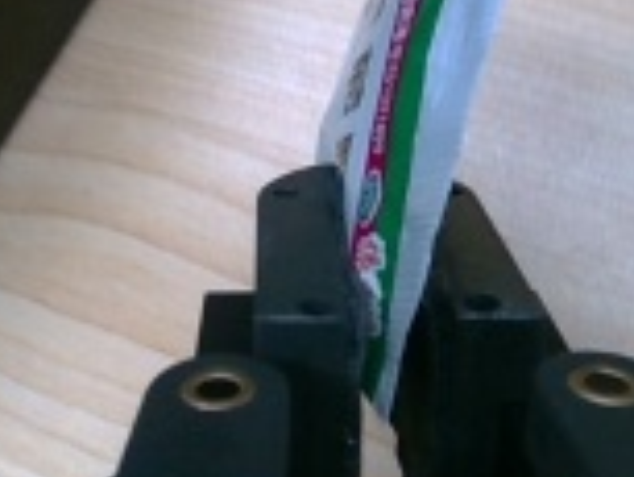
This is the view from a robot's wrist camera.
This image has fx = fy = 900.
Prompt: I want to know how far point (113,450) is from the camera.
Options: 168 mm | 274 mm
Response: 168 mm

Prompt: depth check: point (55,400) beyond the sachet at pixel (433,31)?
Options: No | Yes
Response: Yes

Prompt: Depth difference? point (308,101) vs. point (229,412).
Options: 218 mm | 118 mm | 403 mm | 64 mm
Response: 118 mm

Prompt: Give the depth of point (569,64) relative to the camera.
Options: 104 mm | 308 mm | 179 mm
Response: 179 mm

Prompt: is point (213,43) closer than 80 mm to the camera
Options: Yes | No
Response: No

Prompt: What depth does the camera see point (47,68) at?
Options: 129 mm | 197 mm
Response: 197 mm

